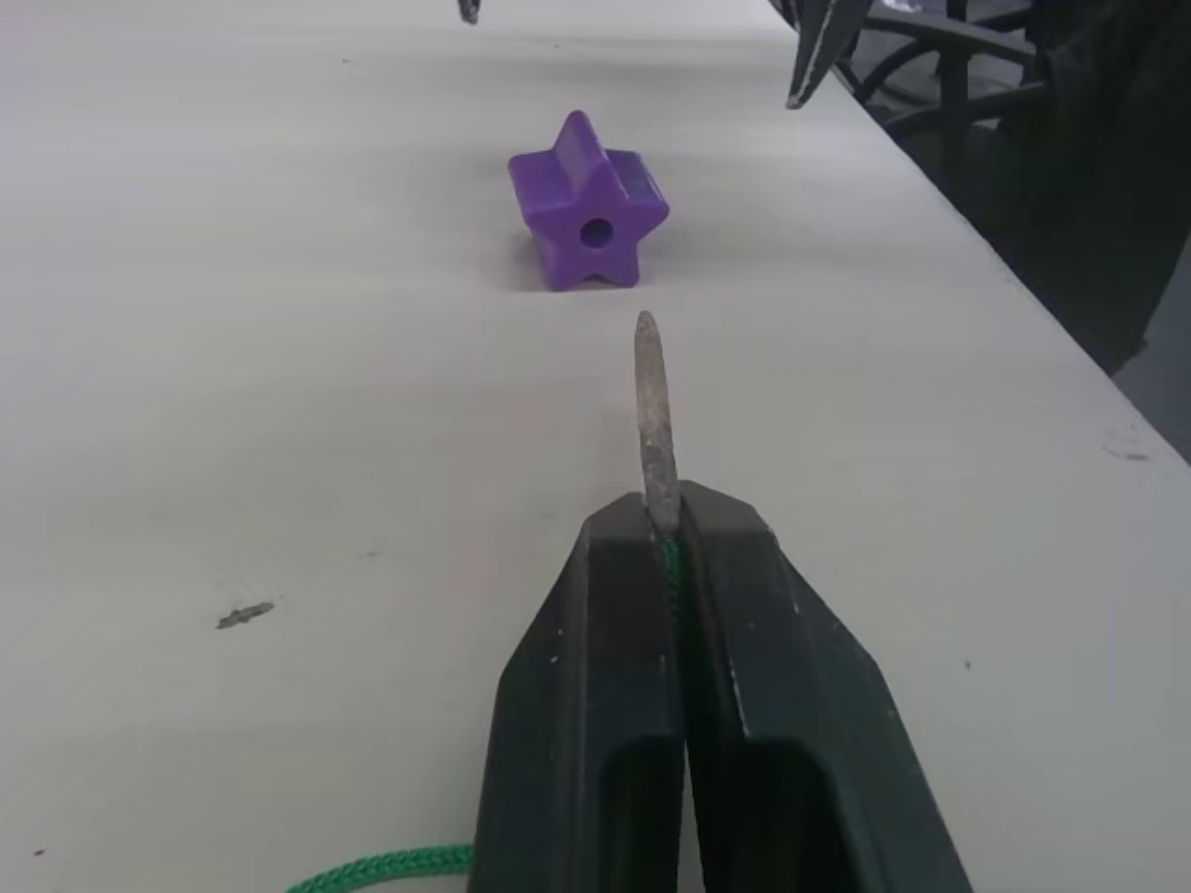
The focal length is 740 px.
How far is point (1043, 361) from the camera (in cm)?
16.2
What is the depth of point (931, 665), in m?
0.10
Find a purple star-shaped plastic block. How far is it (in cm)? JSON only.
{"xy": [588, 199], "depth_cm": 16.1}
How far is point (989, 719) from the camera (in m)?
0.10
